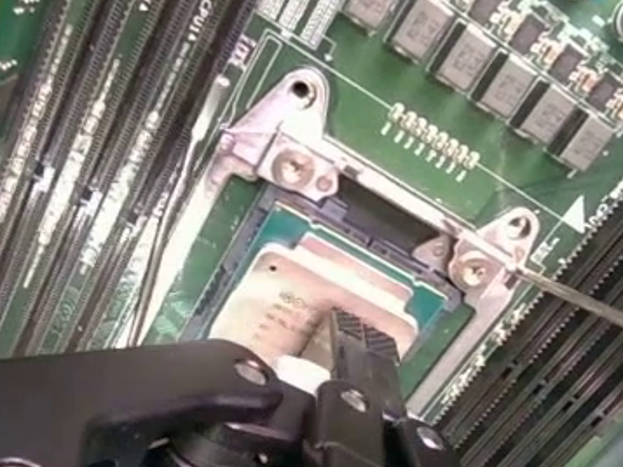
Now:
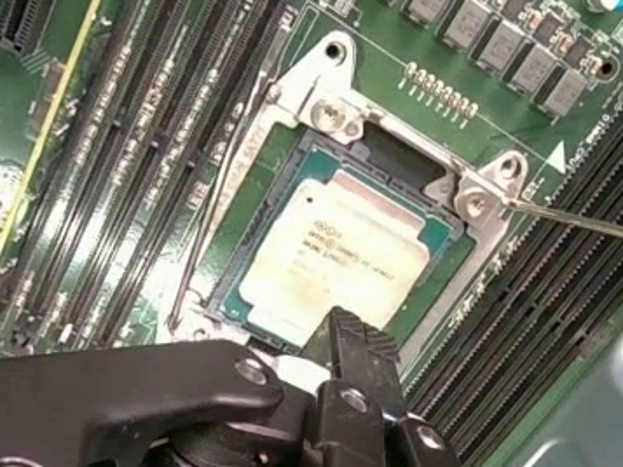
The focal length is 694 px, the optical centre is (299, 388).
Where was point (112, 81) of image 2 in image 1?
[31, 125]
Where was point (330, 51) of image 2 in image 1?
[297, 91]
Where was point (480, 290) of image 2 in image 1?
[480, 363]
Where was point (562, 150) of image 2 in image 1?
[581, 206]
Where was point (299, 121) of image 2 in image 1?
[258, 175]
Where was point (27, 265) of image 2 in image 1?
out of view
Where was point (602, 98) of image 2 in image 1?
out of view
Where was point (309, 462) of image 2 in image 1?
on the gripper
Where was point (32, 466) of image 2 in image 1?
on the gripper
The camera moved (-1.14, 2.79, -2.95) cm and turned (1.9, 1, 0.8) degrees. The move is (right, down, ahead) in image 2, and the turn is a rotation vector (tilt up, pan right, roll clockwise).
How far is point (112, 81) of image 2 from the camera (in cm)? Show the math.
In image 1: (31, 125)
Lens distortion: small
Without the rotation = (31, 125) rotated by (-1.9, -1, -0.8) degrees = (17, 153)
Shift in x = 17 - 112 = -95 px
Pixels from centre = 17 - 299 = -282 px
Depth = (focal length * move right - pixels from centre * move ahead) / shift = (694 * (-1.14) - (-282) * (-2.95)) / (-95) = (-791.16 - 831.9) / (-95) = -1623.06 / (-95) = 17.1 cm
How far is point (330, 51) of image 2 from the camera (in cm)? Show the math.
In image 1: (297, 91)
Lens distortion: small
Without the rotation = (297, 91) rotated by (-1.9, -1, -0.8) degrees = (281, 118)
Shift in y = 118 - 51 = 67 px
Pixels from centre = 118 - 388 = -270 px
Depth = (focal length * move down - pixels from centre * move ahead) / shift = (694 * 2.79 - (-270) * (-2.95)) / 67 = (1936.26 - 796.5) / 67 = 1139.76 / 67 = 17.0 cm
